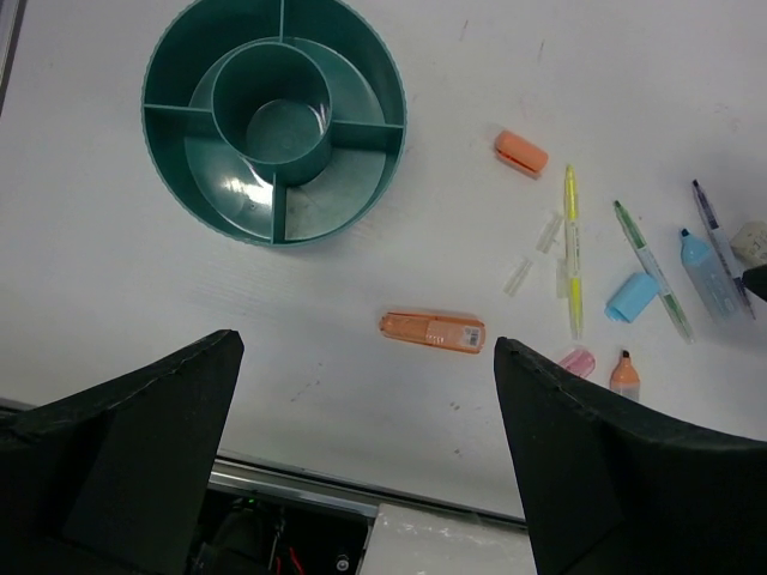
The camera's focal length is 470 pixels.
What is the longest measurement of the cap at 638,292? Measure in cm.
5 cm
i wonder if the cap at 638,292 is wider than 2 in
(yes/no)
no
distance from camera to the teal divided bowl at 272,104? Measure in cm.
33 cm
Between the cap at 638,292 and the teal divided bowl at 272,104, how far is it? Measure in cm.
32 cm
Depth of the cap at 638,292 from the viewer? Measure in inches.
15 in
